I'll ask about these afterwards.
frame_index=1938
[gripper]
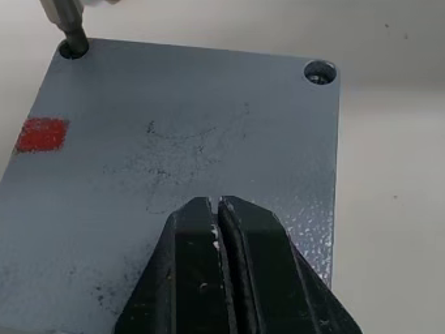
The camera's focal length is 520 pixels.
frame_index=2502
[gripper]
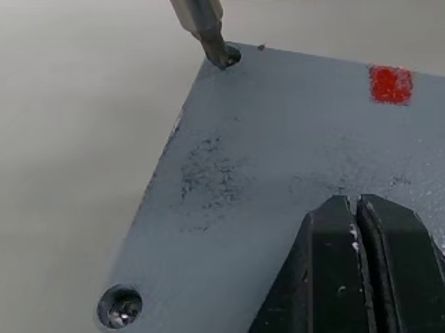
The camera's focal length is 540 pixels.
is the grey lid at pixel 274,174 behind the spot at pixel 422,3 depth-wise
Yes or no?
no

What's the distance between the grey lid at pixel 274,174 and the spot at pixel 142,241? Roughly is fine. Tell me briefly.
Around 0.03 meters.

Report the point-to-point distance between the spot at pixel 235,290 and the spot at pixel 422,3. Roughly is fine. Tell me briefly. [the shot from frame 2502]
Close to 0.16 meters.

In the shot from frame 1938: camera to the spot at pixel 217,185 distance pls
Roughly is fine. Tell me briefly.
Looks like 0.11 meters.

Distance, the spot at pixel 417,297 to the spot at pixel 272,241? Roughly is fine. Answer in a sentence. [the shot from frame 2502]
I'd say 0.04 meters.

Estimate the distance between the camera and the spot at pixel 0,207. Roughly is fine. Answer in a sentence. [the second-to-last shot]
I'd estimate 0.10 meters.

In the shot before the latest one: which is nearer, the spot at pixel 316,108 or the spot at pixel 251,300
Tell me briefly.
the spot at pixel 251,300

